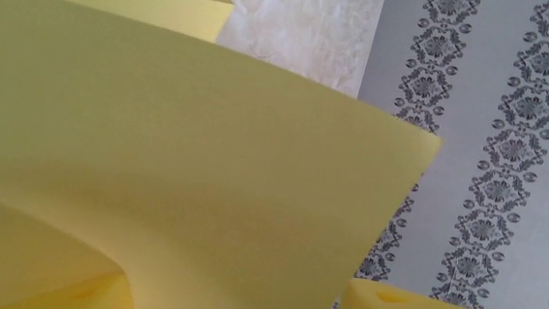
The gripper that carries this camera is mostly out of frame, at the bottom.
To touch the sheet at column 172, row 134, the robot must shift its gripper 1.2 centimeters to the left, 4.3 centimeters up and 0.1 centimeters back.
